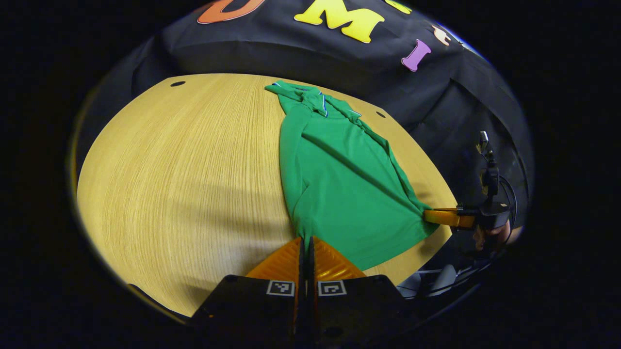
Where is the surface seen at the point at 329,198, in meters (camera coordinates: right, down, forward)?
(0.026, 0.030, 0.197)

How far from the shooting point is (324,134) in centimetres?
28.7

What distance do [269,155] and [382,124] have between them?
1.575ft

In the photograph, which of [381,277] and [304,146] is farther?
[304,146]

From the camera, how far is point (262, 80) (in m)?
0.417

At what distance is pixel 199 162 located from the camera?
159mm

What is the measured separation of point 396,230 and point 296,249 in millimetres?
166

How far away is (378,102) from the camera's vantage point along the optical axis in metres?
0.686

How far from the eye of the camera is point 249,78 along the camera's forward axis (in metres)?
0.398

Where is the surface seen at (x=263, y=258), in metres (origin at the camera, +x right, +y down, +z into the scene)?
(-0.044, 0.087, 0.123)

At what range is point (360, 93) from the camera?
0.623 meters

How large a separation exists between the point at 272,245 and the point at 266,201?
0.181ft

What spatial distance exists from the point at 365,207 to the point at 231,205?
172 millimetres

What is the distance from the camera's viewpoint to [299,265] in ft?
0.311

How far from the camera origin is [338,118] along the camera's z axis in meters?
0.358

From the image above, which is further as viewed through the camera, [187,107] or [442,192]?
[442,192]

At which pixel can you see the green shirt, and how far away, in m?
(339, 179), 0.224 m

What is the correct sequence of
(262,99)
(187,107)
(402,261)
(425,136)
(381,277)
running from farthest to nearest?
(425,136), (262,99), (187,107), (402,261), (381,277)
